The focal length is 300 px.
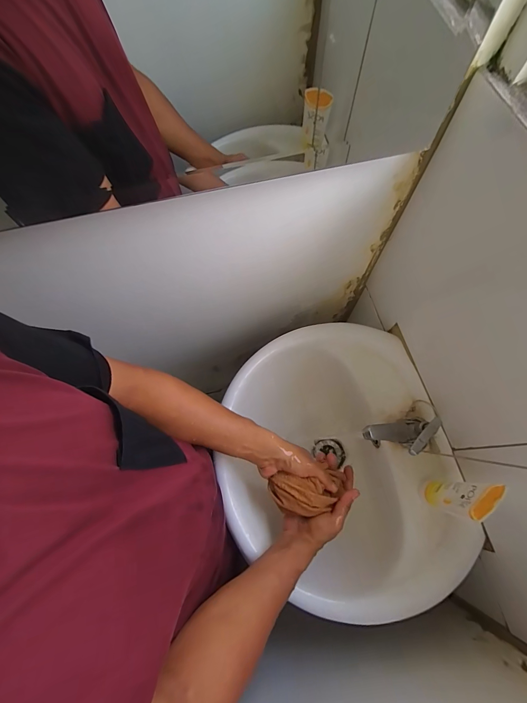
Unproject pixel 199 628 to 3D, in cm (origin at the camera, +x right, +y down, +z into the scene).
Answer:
(-7.1, 30.7, 33.7)

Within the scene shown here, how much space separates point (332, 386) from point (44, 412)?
0.487 meters

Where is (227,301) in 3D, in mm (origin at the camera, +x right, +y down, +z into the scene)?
(-76, -108, 649)

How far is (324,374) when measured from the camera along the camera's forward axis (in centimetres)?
60.6

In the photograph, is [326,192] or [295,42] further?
[295,42]

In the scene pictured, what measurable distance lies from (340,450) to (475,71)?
0.605 metres

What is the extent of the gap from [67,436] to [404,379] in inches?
21.43

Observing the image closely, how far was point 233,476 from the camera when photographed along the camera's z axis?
535mm

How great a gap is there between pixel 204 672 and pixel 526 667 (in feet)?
1.378

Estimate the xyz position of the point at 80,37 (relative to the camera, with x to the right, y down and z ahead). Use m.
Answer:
(-0.233, -0.399, 0.386)

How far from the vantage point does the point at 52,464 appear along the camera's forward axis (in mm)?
210

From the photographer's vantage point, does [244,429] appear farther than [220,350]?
No

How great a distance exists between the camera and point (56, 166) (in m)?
0.407

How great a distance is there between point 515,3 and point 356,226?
259 mm

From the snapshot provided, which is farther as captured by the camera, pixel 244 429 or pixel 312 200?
pixel 244 429

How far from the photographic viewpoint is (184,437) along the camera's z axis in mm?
423

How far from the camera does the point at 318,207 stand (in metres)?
0.427

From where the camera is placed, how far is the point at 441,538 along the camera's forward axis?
481 millimetres

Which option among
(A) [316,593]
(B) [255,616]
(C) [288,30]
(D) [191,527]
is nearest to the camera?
(D) [191,527]

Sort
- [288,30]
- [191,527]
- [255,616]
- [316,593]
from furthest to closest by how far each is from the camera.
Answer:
[288,30] > [316,593] > [255,616] > [191,527]

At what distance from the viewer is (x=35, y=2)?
13.05 inches

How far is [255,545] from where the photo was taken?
19.04 inches

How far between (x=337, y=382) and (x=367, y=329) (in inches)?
4.68
